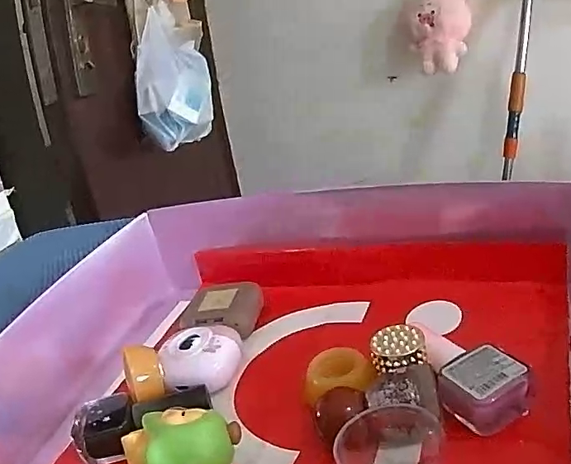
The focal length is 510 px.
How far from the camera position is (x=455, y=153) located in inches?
51.49

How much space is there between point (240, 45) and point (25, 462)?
4.489ft

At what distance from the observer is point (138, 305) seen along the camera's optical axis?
362mm

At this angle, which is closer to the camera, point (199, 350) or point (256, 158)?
point (199, 350)

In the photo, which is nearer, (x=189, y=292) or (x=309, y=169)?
(x=189, y=292)

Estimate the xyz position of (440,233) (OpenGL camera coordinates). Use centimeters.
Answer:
(9.3, 0.0, -29.6)

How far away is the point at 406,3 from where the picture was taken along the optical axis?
1199 millimetres

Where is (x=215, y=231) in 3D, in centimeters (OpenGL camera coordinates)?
(-5.0, 0.2, -36.1)

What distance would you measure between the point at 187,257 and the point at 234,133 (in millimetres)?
1247

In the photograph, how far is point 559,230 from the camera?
0.265m

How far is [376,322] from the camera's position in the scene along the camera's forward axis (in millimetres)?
291

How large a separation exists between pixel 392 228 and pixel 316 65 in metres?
1.168

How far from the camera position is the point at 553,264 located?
265 millimetres

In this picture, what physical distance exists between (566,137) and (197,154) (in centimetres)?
95.9

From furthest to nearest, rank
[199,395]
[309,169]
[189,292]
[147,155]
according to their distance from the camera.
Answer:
1. [309,169]
2. [147,155]
3. [189,292]
4. [199,395]

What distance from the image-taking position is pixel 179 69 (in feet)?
3.217

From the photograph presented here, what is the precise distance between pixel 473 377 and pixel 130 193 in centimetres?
88.0

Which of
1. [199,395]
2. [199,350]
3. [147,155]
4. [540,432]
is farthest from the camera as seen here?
[147,155]

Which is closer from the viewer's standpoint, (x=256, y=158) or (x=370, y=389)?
(x=370, y=389)

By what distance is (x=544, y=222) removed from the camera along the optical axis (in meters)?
0.267

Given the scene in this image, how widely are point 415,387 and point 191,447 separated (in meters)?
0.097

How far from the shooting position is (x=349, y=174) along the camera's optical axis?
4.857 feet

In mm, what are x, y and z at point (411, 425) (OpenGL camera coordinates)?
(49, -77, -188)
